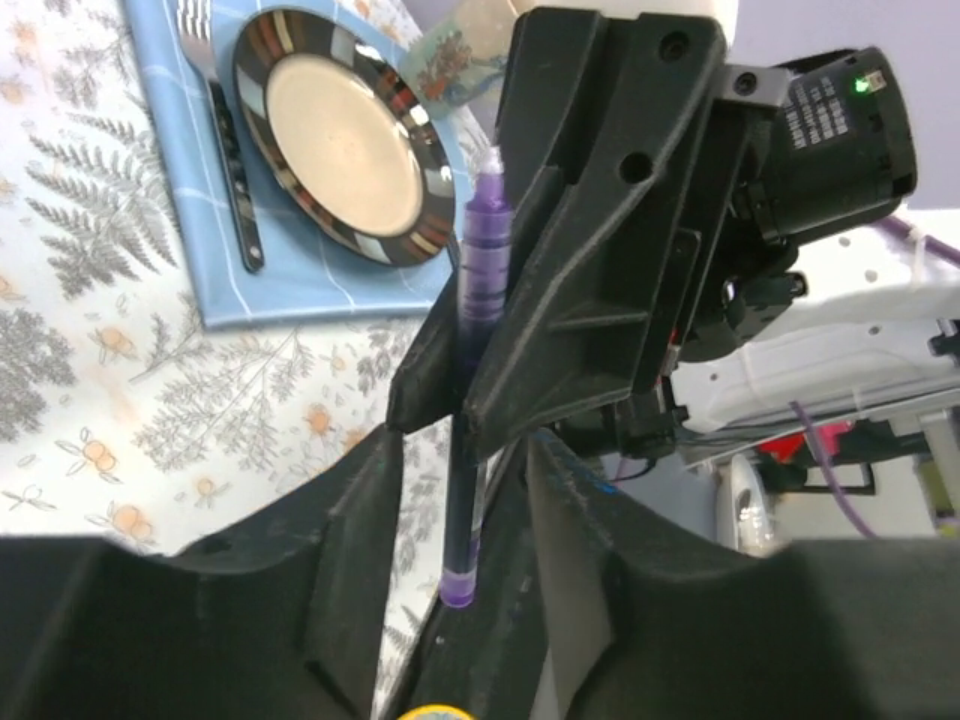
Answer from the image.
If something struck the fork at (251, 251) on its left as seen in the photo, would the fork at (251, 251) move toward the edge or the middle of the frame?
the middle
If the camera may only move in a straight line, which of the fork at (251, 251) or the purple pen at (485, 246) is the shorter trip to bump?
the purple pen
Which of the purple pen at (485, 246) or the fork at (251, 251) could the wrist camera touch with a shorter straight move?
the purple pen
If someone blew on the fork at (251, 251) from the side facing the middle of the photo, which way would it drift in the image, left or right?
left
